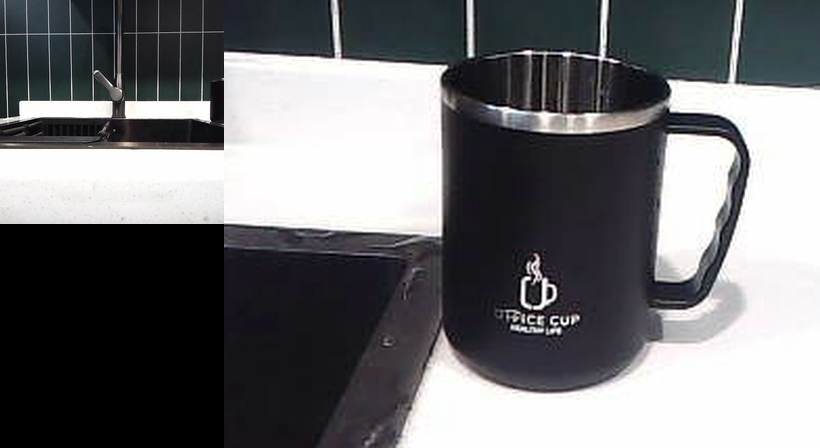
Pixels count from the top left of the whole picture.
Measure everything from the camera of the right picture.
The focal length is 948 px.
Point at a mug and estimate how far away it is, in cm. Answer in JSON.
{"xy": [553, 231], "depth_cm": 32.7}
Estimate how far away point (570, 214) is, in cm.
32.5
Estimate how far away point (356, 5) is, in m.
0.549
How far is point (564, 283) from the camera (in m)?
0.335
